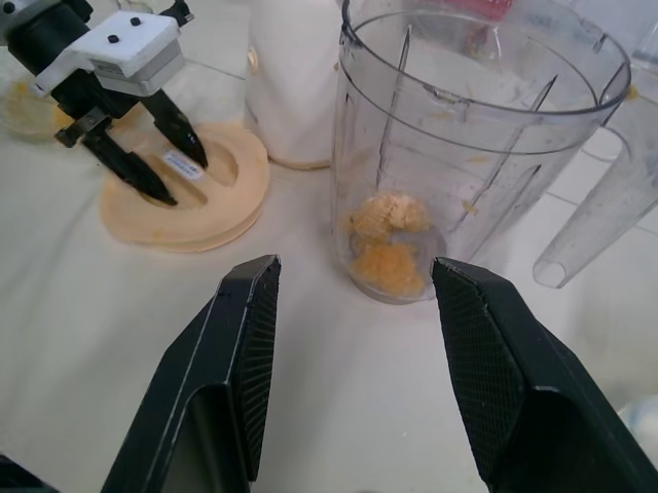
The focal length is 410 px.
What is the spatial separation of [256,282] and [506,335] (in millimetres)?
43

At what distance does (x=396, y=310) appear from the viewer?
0.956ft

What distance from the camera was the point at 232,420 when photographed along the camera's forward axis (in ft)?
0.199

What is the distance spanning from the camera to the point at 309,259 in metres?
0.312

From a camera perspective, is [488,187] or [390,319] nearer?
[488,187]

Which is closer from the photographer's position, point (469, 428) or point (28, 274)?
point (469, 428)

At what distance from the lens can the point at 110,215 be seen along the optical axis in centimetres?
29.1

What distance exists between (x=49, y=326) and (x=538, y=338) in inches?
11.35

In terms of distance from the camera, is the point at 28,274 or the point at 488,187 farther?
the point at 28,274

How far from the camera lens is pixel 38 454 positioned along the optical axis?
0.711 ft

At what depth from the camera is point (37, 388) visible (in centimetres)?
23.5

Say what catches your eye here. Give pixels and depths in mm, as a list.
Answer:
- blender jar [473, 133]: 153 mm

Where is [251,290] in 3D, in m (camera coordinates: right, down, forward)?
(-0.013, 0.008, 0.073)

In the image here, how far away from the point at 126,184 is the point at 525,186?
26.8cm

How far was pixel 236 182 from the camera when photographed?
32.4 cm

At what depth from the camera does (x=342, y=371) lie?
26.0cm

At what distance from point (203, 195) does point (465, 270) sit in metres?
0.257

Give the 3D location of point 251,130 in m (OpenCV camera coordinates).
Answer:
(-0.067, -0.105, 0.370)
